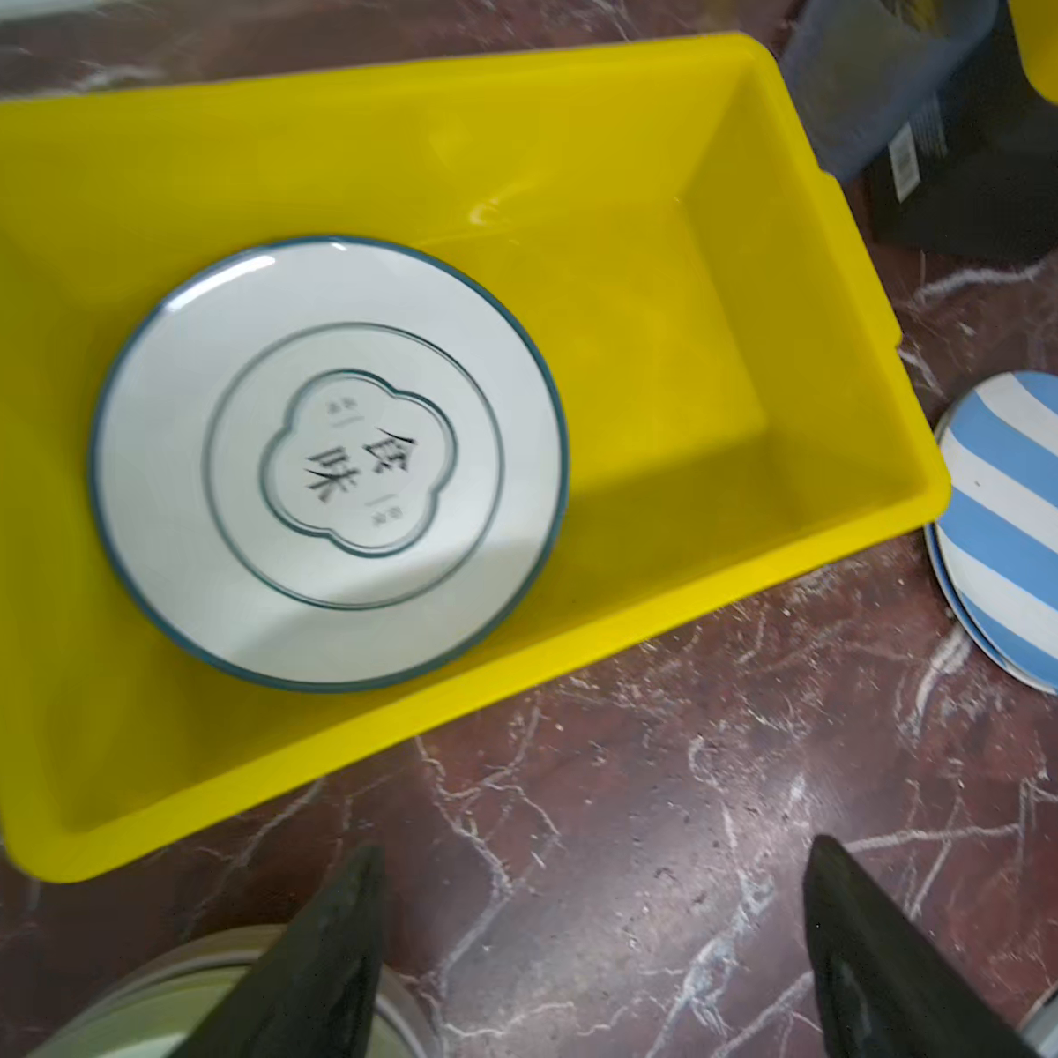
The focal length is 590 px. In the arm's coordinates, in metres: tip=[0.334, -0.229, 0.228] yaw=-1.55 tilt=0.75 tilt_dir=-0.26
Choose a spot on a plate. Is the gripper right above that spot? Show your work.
Plate: pixel (329, 435)
Going straight down, the gripper lands at: (483, 750)
Error right in the image ≈ -0.080 m
Error up in the image ≈ 0.140 m
Image right, in the arm's axes = (cos(yaw), sin(yaw)) = (cos(-1.55), sin(-1.55)) = (0.021, -1.000)
Image up, in the arm's axes = (-sin(yaw), cos(yaw)) = (1.000, 0.021)
Move = error right × image right + error up × image up = -0.080 × (0.021, -1.000) + 0.140 × (1.000, 0.021) = (0.138, 0.083) m
Target = tip + move = (0.334, -0.229) + (0.138, 0.083) = (0.472, -0.146) m
Length of the move = √(0.138² + 0.083²) = 0.161 m
Lined up (within 0.02 m)? 0.161 ≥ 0.02, so no
